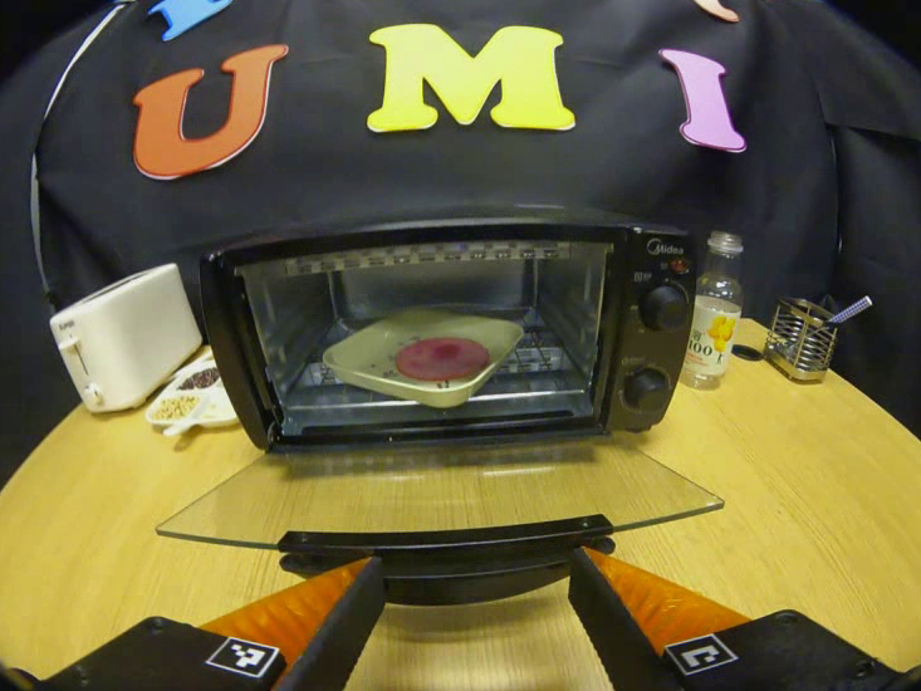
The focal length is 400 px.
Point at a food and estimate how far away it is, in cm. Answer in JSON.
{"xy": [441, 357], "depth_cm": 33.0}
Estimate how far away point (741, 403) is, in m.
0.362
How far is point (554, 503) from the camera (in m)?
0.264
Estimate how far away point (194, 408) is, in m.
0.341
